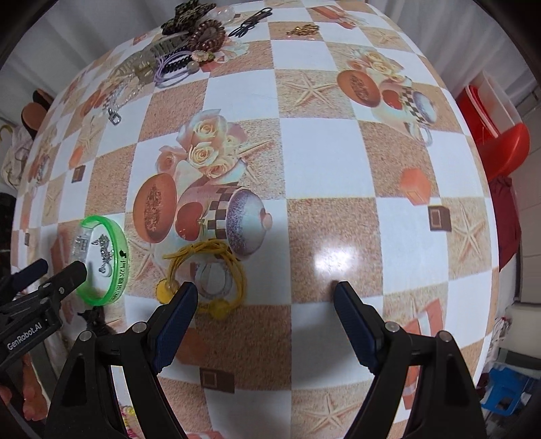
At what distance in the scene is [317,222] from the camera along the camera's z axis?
129mm

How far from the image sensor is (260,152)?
0.456ft

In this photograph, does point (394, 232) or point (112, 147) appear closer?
point (394, 232)

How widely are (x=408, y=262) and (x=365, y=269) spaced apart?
3.5 cm

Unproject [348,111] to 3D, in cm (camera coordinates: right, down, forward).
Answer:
(6.8, -9.7, 13.9)

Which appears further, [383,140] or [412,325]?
[383,140]

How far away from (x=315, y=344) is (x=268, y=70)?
0.229m

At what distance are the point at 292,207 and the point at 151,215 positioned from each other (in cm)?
10.3

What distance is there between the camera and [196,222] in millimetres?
135

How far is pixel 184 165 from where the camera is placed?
0.143 metres

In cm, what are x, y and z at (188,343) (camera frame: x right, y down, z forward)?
(-5.4, 7.9, 12.3)

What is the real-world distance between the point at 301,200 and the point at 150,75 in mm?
232

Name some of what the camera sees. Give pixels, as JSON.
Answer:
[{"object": "yellow cord bracelet", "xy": [215, 263]}]

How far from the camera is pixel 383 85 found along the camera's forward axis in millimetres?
141

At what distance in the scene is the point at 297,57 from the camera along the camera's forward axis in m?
0.154

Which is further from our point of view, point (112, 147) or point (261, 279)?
point (112, 147)

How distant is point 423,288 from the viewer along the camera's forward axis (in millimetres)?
114

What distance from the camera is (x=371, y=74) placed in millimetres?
144
